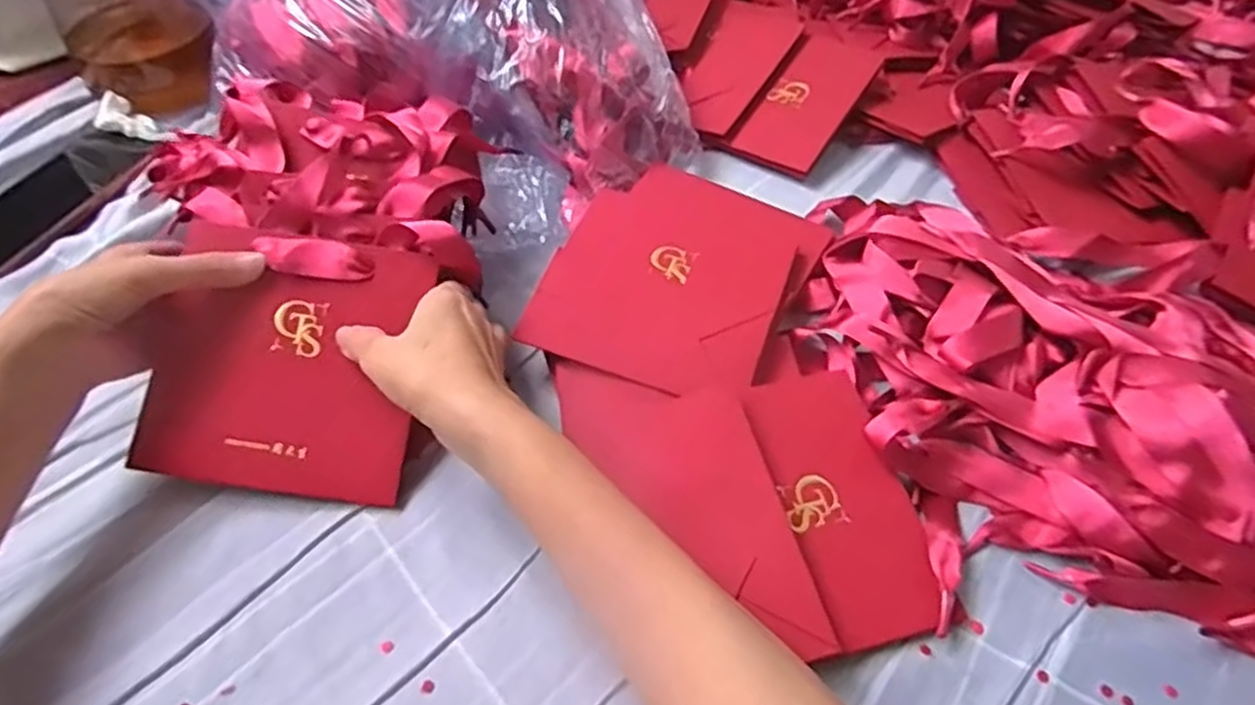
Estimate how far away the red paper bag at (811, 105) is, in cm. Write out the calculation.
Opposite edges: (846, 41), (760, 164)
True size ≈ 12.2 cm
Apparent size = √((846 - 760)² + (164 - 41)²) = 150 px
Focal length ≈ 720 px
Depth = focal length × true size / apparent size = 720 × 12.2 / 150 = 58.6 cm
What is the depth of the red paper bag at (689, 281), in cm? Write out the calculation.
Opposite edges: (565, 240), (774, 327)
True size ≈ 14.5 cm
Apparent size = √((774 - 565)² + (327 - 240)²) = 226 px
Depth = focal length × true size / apparent size = 720 × 14.5 / 226 = 46.2 cm
